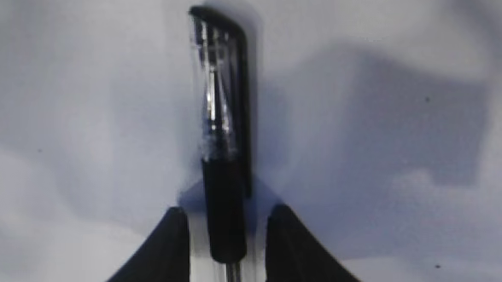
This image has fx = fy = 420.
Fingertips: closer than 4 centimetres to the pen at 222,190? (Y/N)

Y

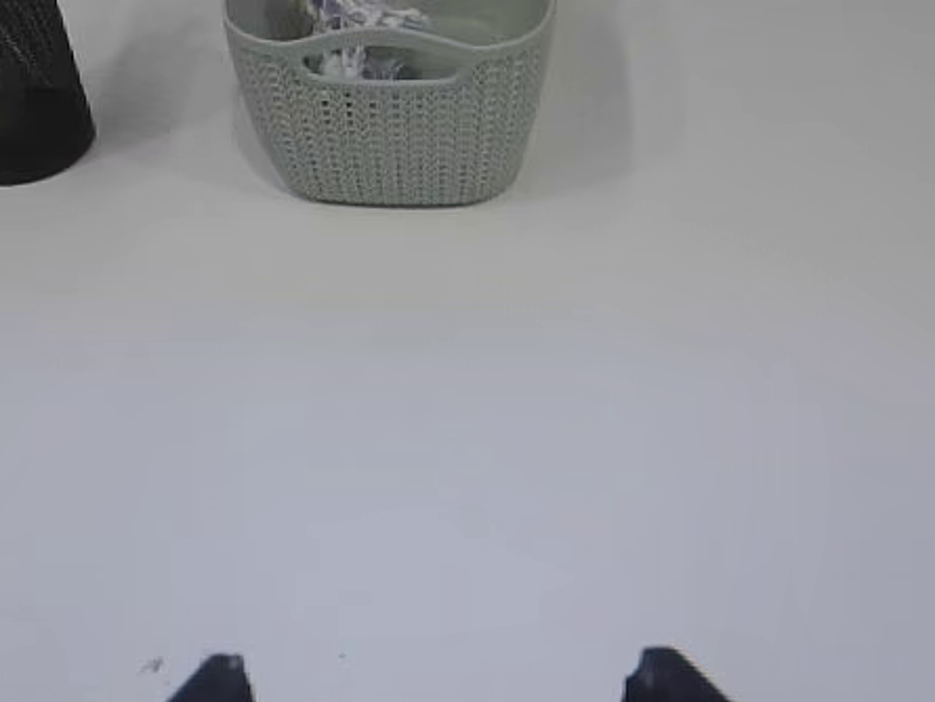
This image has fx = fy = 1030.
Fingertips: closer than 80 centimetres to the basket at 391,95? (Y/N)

Y

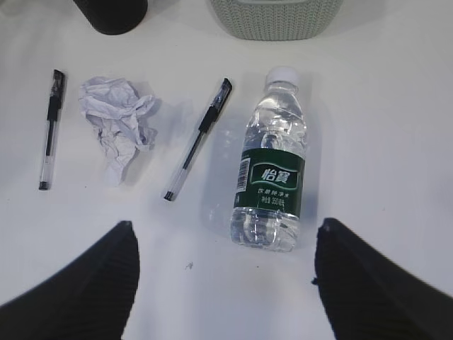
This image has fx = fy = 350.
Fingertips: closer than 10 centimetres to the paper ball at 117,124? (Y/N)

N

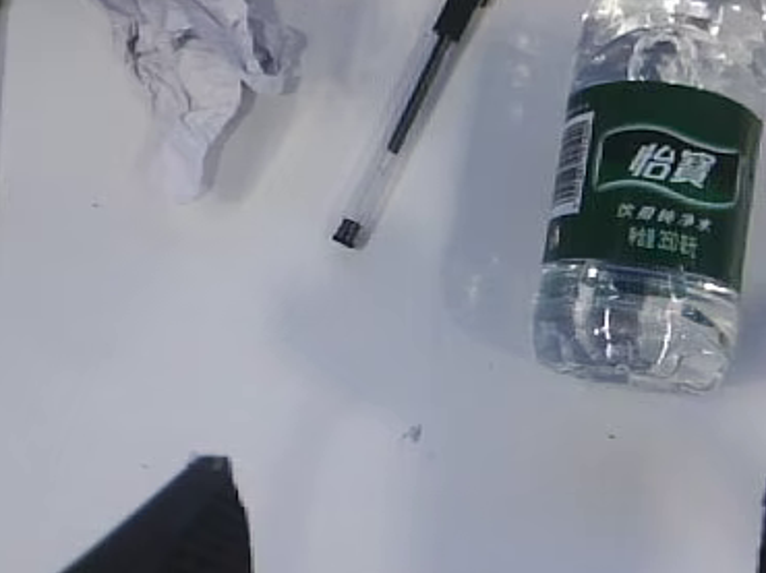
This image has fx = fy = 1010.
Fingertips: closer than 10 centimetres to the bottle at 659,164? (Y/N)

N

